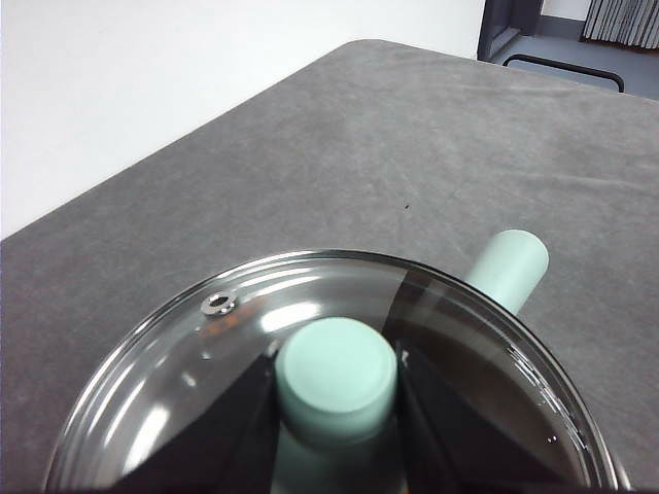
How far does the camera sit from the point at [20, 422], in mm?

300mm

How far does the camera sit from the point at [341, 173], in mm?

500mm

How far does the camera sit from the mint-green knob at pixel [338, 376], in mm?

108mm

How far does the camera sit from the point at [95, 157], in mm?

476mm

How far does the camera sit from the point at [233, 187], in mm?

483mm

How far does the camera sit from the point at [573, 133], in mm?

553mm

